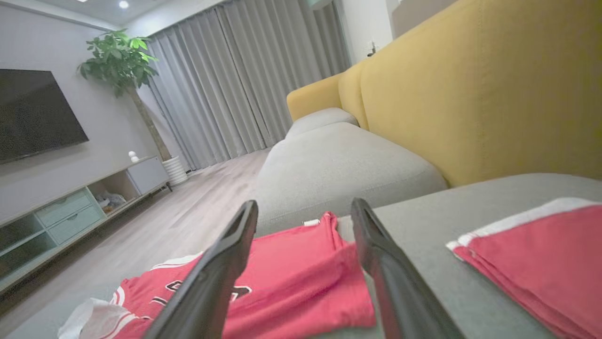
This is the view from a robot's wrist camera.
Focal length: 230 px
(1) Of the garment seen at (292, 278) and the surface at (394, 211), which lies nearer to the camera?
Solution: garment seen at (292, 278)
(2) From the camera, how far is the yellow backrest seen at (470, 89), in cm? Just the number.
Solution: 43.6
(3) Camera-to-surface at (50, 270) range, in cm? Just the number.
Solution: 171.7
